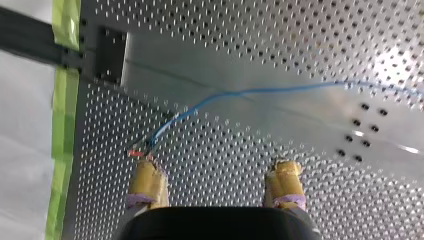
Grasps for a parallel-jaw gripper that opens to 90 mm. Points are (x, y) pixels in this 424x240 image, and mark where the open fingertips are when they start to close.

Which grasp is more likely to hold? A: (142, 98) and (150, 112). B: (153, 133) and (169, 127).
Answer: B

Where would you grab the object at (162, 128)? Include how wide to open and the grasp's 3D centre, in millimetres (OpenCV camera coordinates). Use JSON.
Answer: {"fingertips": [[158, 121], [167, 135]], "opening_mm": 28, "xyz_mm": [-84, 0, 509]}

